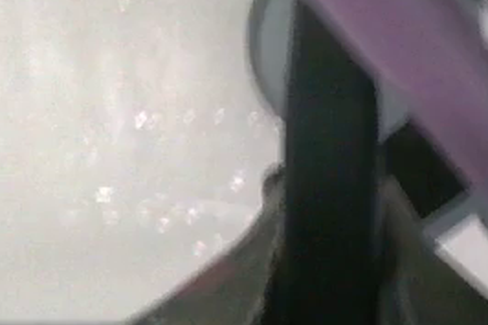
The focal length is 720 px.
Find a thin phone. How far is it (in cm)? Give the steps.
Position in the image: (325, 100)
Edge pixels: (285, 229), (375, 230)
Size in pixels = sqrt((375 - 285)^2 + (230 - 229)^2) = 90 px
Real size ≈ 1.3 cm
Distance from the camera = focal length * real size / size in pixels = 720 * 1.3 / 90 = 10.4 cm
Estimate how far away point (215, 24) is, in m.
0.326
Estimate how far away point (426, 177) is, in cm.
17.2
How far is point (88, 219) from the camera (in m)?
0.342
